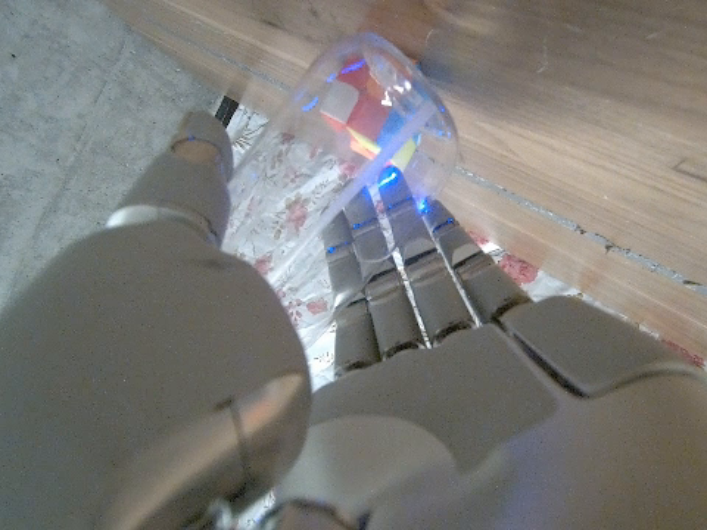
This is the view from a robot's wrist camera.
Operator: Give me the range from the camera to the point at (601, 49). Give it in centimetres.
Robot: 10.8
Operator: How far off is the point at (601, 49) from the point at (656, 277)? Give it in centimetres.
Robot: 23.4
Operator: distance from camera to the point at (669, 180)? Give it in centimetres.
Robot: 14.2
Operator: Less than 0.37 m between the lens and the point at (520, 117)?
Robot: Yes
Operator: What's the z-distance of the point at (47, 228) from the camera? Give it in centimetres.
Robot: 78.5
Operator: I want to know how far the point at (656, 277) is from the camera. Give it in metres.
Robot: 0.249
